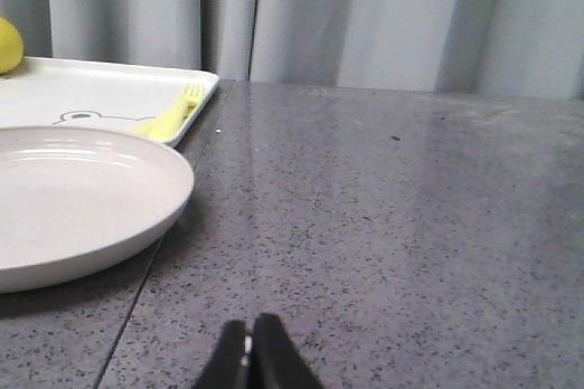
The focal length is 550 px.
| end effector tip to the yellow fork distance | 40.0 cm |
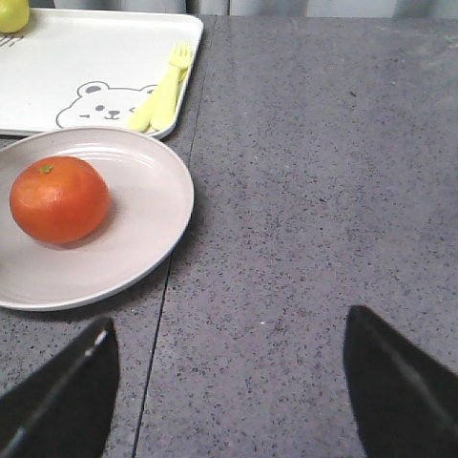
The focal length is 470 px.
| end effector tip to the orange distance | 27.1 cm |
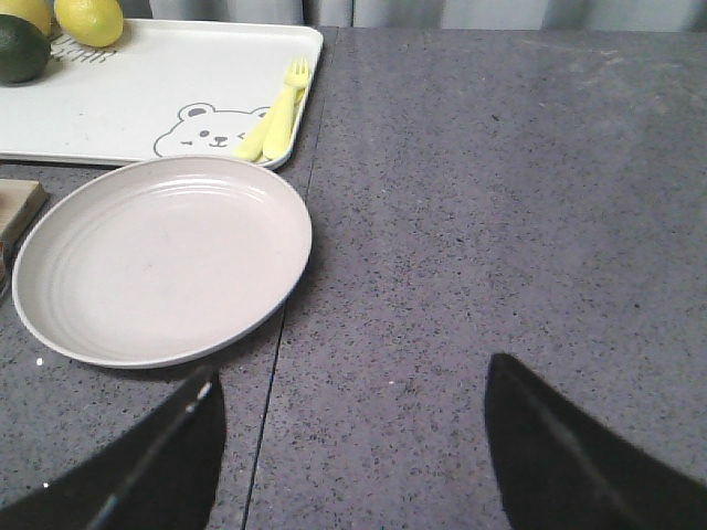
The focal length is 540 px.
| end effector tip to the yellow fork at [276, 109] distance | 44.5 cm |
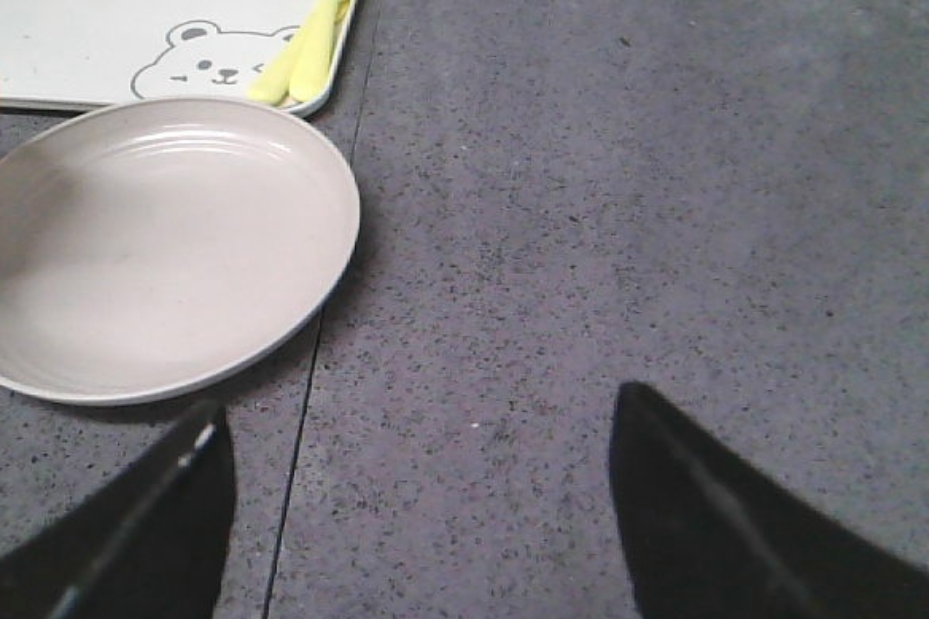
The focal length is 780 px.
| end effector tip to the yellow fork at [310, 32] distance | 44.1 cm |
